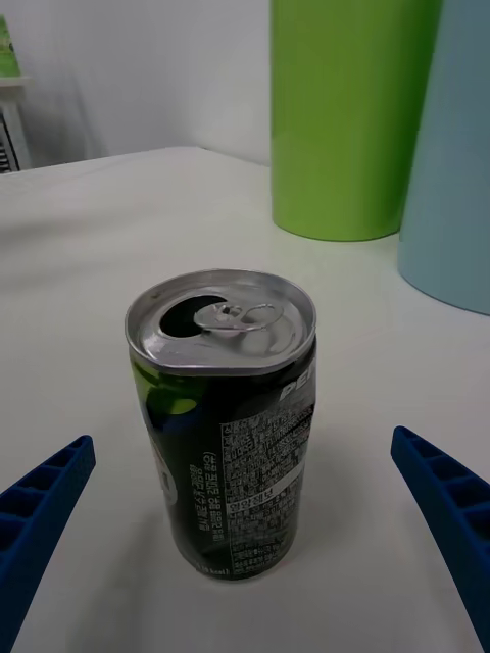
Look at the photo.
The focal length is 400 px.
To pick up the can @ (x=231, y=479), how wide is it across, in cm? 5.0 cm.
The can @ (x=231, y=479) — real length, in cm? 11.1 cm.
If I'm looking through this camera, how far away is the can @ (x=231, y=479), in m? 0.110 m.
